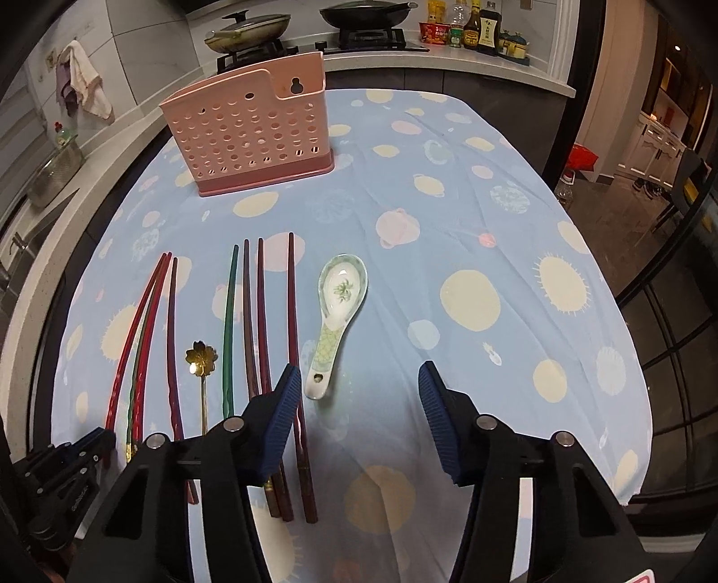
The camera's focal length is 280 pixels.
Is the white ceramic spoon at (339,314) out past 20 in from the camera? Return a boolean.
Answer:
false
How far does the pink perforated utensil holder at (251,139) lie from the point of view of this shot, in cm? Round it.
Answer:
Approximately 25 cm.
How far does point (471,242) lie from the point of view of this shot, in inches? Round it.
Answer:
Looks like 9 in.
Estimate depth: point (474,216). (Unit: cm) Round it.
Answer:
I'd say 26 cm.
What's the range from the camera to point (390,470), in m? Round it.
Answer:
0.15 m, roughly.
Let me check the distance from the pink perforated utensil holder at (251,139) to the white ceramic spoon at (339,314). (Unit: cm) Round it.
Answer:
I'd say 22 cm.
